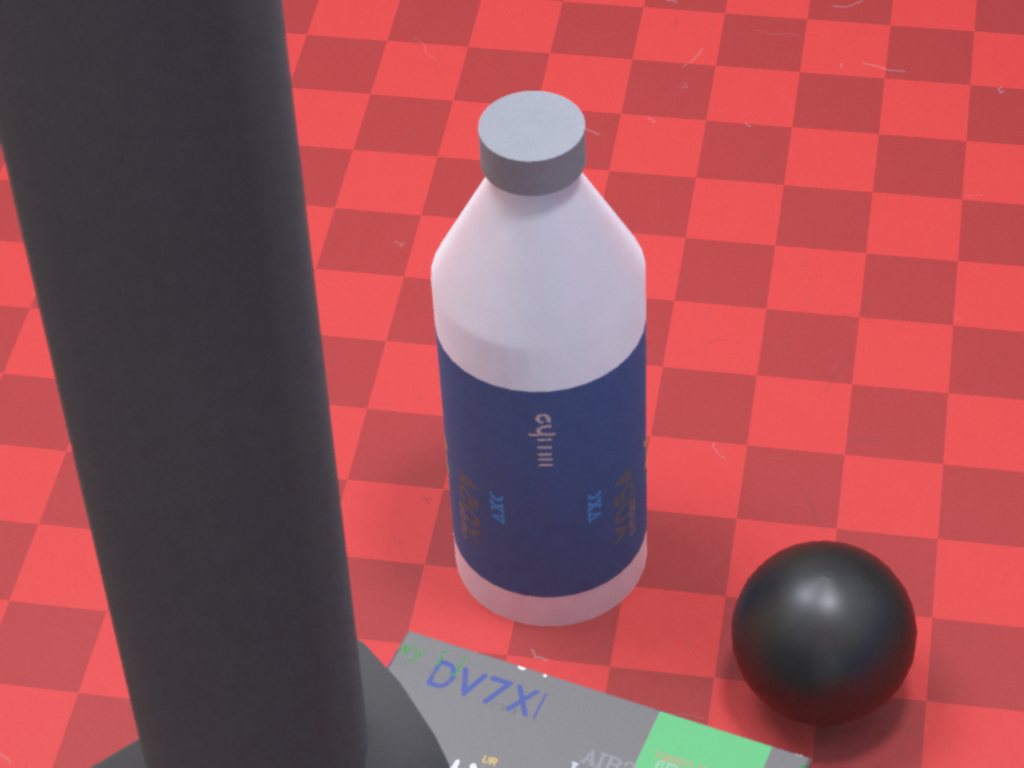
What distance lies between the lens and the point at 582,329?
0.742m

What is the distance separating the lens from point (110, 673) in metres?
0.830

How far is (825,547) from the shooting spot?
2.572ft

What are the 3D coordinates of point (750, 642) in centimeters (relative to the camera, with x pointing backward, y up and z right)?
(-77.8, -7.8, 7.2)

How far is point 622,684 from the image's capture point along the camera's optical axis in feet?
2.685

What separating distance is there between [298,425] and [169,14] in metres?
0.106

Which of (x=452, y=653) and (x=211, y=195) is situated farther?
(x=452, y=653)

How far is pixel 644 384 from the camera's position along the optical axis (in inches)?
31.05

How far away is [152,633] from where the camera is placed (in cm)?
50.7

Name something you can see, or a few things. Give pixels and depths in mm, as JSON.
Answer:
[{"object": "bottle", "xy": [543, 375], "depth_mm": 750}]

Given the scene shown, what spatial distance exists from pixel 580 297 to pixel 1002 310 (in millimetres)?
243

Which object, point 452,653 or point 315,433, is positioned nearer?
point 315,433

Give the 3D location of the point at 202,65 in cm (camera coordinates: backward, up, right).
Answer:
(-40.1, 4.9, -4.8)

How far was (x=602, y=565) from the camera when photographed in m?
0.820

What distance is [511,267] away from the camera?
0.734 m

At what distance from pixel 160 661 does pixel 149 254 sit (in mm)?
117

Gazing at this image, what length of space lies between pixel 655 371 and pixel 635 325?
0.154m

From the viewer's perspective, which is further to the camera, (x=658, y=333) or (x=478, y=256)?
(x=658, y=333)
